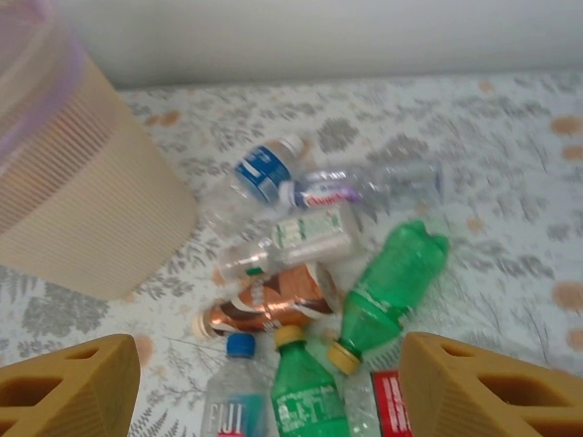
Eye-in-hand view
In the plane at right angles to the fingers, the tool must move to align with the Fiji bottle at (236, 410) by 1.1 inches left and 9.7 inches down.
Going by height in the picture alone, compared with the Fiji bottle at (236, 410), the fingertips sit higher.
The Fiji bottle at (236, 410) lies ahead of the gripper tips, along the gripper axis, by 6.5 inches.
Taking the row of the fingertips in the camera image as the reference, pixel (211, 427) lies below it.
